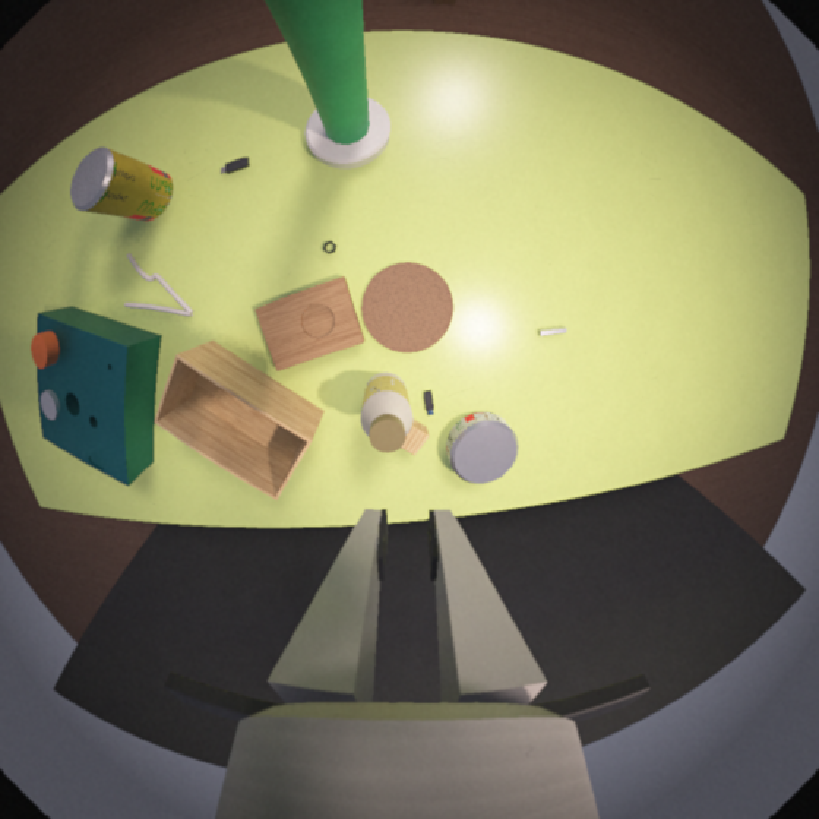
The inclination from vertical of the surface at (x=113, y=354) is 90°.
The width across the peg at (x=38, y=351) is 44mm.
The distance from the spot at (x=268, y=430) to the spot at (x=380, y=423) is 189mm.
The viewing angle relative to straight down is 21°.
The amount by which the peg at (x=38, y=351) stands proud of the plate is 22mm.
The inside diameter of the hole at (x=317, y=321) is 36mm.
